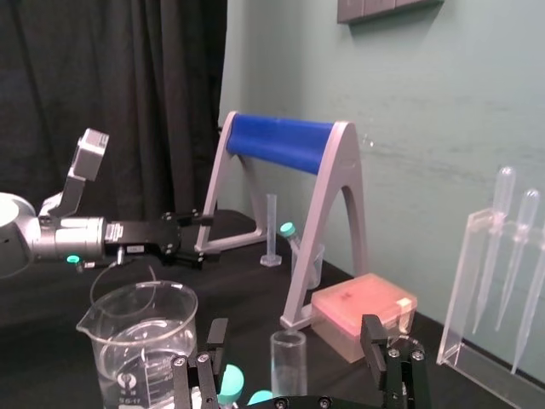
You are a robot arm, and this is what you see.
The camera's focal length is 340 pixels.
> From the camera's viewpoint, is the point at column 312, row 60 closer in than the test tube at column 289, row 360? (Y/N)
N
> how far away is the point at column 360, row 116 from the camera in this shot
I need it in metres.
0.858 metres
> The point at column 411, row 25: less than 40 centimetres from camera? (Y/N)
N
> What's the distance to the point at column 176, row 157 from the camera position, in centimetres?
96.3 centimetres
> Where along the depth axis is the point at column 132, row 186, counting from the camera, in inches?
46.0 inches
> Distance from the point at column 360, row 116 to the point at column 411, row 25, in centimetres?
22.7 centimetres
